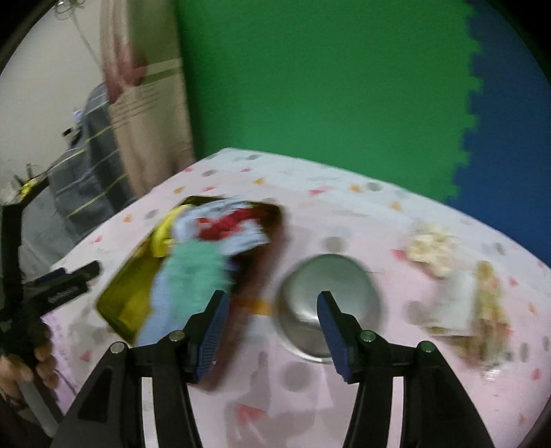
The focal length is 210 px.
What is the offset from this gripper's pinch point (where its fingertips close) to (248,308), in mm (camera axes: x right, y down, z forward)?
(-27, 42, 95)

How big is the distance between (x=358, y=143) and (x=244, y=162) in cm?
27.9

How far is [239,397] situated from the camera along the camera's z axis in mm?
155

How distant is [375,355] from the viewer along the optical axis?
2.44 inches

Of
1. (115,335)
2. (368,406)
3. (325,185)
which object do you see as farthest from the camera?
(325,185)

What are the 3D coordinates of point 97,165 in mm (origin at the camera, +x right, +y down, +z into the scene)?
(-644, -266, 548)

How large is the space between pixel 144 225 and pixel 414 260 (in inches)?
18.14

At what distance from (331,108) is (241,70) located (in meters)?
0.268

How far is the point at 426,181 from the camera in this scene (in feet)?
1.065

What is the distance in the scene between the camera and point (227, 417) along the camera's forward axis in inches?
5.50

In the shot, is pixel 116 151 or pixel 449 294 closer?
pixel 449 294

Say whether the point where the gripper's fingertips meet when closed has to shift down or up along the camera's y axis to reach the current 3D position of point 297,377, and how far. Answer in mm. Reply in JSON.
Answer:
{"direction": "down", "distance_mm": 94}

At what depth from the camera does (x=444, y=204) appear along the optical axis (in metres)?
0.320

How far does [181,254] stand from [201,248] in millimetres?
22

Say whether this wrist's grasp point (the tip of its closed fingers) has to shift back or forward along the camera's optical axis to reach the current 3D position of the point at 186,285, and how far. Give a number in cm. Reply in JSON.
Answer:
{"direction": "forward", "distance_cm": 4.9}

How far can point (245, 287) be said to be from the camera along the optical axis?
19.2cm

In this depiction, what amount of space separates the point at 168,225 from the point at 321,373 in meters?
0.259

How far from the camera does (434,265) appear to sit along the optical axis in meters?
0.209

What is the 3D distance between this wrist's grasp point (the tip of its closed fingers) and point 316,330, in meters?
0.073

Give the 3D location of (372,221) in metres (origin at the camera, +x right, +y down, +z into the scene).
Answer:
(0.157, -0.026, 0.305)

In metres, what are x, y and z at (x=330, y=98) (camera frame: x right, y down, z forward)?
(0.118, -0.283, 0.349)

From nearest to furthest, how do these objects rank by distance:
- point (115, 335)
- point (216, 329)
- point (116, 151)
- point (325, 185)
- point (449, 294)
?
point (216, 329)
point (449, 294)
point (115, 335)
point (325, 185)
point (116, 151)

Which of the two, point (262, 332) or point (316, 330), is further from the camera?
point (262, 332)

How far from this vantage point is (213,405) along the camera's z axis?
14.9cm

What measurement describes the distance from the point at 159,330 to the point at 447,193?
0.508m

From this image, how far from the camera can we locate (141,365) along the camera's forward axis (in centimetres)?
6.0

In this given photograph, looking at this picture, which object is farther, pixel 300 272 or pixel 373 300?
pixel 300 272
